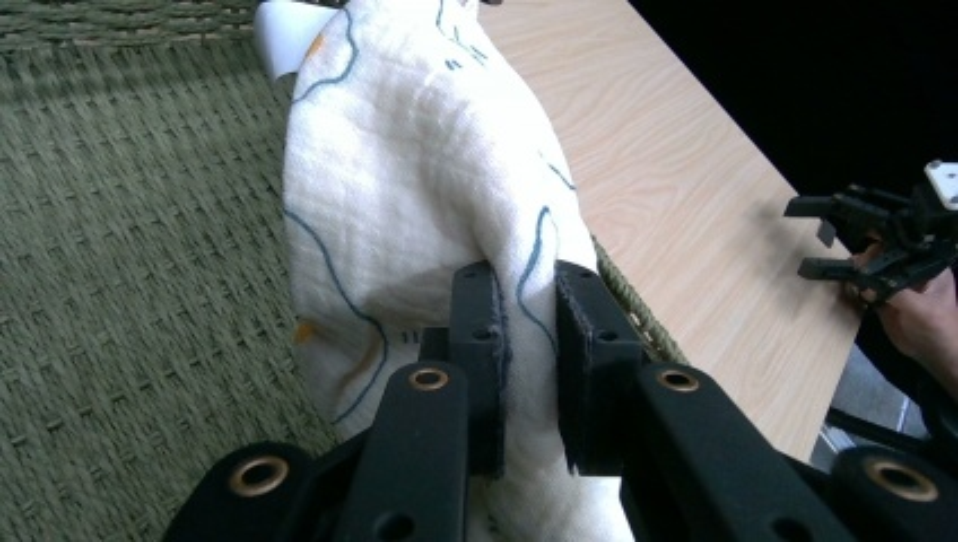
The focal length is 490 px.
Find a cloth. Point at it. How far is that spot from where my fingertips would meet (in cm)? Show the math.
Where the fingertips would meet: at (520, 303), depth ≈ 11.4 cm
Cloth: at (430, 188), depth ≈ 11.0 cm
Ahead = object depth - fingertip depth = 11.0 - 11.4 = -0.4 cm
Right of the fingertips ≈ -2.0 cm
Down from the fingertips ≈ -2.6 cm
Distance = √(ahead² + right² + down²) = √((-0.4)² + (-2.0)² + (-2.6)²) = 3.3 cm
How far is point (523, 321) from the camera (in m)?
0.093
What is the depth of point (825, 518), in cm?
4.6
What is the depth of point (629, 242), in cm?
41.1
